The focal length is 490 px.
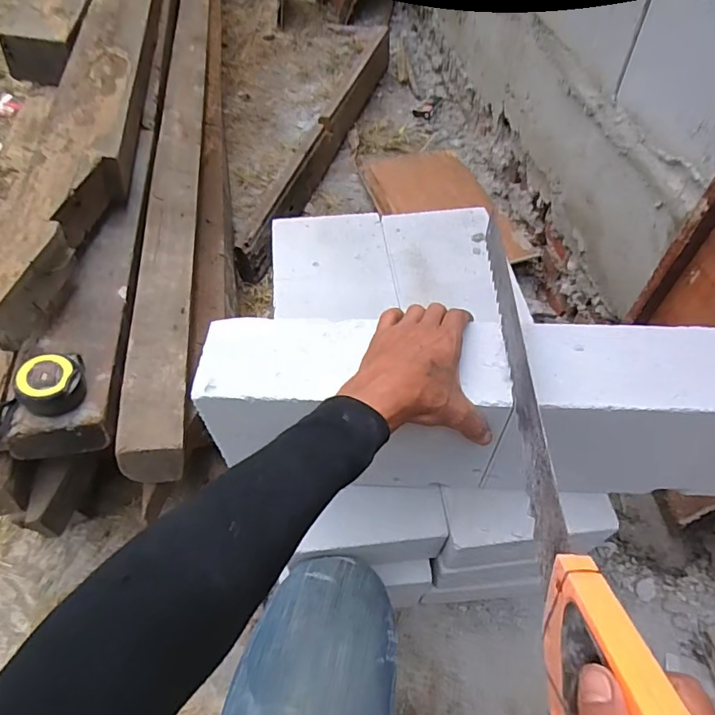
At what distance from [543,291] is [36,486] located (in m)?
1.031

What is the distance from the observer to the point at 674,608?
0.742 metres

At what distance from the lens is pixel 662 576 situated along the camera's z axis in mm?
769

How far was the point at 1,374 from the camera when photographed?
0.571 metres

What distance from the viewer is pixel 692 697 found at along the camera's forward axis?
0.220 metres

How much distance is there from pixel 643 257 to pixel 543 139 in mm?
359

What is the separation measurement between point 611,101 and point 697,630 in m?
0.799

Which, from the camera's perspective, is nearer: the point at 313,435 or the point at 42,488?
the point at 313,435

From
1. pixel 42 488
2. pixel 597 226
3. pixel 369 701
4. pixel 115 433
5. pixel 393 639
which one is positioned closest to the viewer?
pixel 369 701

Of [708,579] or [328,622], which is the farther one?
[708,579]

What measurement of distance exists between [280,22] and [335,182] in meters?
0.784

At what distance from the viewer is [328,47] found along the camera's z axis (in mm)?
1586

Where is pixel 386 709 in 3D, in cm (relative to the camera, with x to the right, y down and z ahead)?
(2.8, 33.5, 47.1)

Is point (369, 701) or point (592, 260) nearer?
point (369, 701)

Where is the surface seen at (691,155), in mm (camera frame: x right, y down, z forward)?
(428, -259, 634)

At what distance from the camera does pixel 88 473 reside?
27.64 inches

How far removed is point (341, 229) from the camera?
33.19 inches

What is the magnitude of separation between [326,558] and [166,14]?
118.1cm

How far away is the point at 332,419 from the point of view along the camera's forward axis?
0.362 meters

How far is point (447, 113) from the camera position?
4.571 ft

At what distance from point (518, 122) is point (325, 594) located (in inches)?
39.69

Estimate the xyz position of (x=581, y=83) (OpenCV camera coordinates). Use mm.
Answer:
(375, -457, 826)

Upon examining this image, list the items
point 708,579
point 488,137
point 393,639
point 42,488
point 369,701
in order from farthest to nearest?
point 488,137
point 708,579
point 42,488
point 393,639
point 369,701
